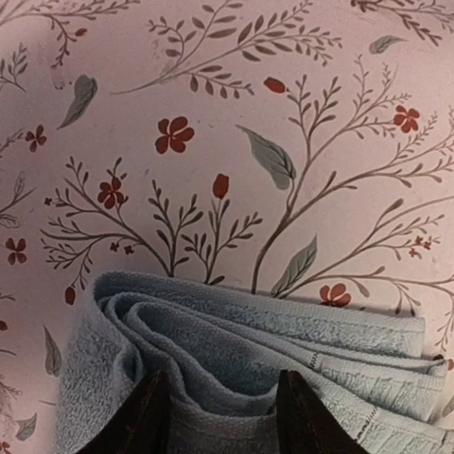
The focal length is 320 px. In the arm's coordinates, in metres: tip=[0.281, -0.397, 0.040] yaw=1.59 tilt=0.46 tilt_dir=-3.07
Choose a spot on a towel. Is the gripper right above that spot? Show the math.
Towel: pixel (223, 342)
Spot straight below the gripper: (224, 363)
Offset right in the image: about 0.000 m
Offset up in the image: about 0.007 m
Image right, in the arm's axes = (cos(yaw), sin(yaw)) = (cos(1.59), sin(1.59)) = (-0.019, 1.000)
Image up, in the arm's axes = (-sin(yaw), cos(yaw)) = (-1.000, -0.019)
Move = offset right * image right + offset up * image up = 0.000 * (-0.019, 1.000) + 0.007 * (-1.000, -0.019) = (-0.007, 0.000) m
Goal = tip + move = (0.281, -0.397) + (-0.007, 0.000) = (0.274, -0.397) m
Distance to move = sqrt((-0.007)^2 + 0.000^2) = 0.007 m
Lined up (within 0.02 m)? 0.007 < 0.02, so yes
